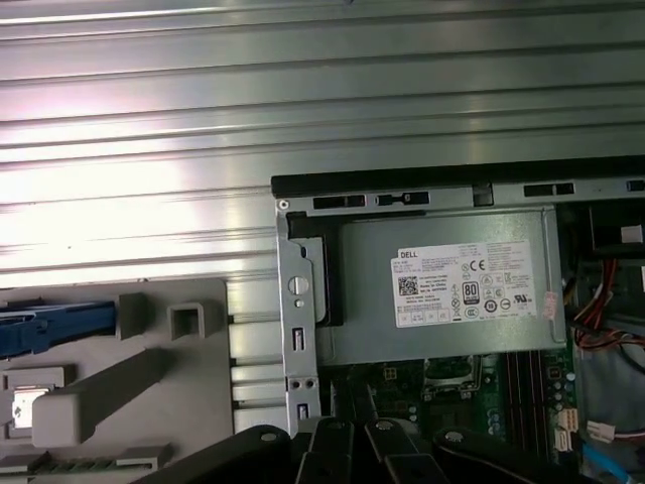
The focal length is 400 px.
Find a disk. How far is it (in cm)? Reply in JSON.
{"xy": [59, 321], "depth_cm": 25.8}
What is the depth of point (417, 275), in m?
0.216
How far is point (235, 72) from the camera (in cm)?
38.2
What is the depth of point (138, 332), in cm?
35.4
